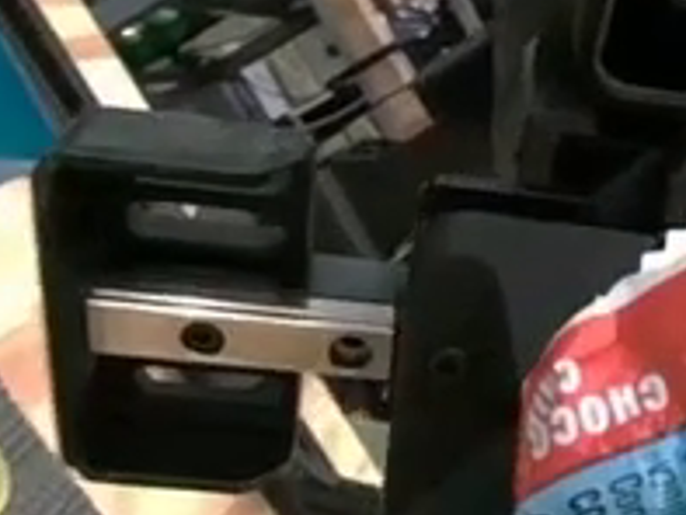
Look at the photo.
Prompt: Give the depth of the surface at (x=604, y=15) relative to the camera. [centimetres] Tell me briefly.
Response: Looks like 15.4 cm.

Prompt: Give the depth of the surface at (x=280, y=8) relative to the camera. [centimetres] Tell me briefly.
Response: Looks like 287.2 cm.

Prompt: Give the depth of the surface at (x=172, y=262) relative to the camera. [centimetres] Tell me briefly.
Response: Looks like 16.3 cm.

Prompt: Give the depth of the surface at (x=74, y=294) relative to the camera. [centimetres] Tell me briefly.
Response: Looks like 15.9 cm.

Prompt: Give the depth of the surface at (x=430, y=33) relative to the camera. [centimetres] Tell me briefly.
Response: Looks like 209.0 cm.

Prompt: Give the depth of the surface at (x=590, y=95) relative to the camera. [centimetres] Tell me briefly.
Response: Looks like 16.6 cm.

Prompt: From the camera's point of view, is the surface at (x=496, y=499) more than 10 cm away? Reply YES or NO.
Response: NO

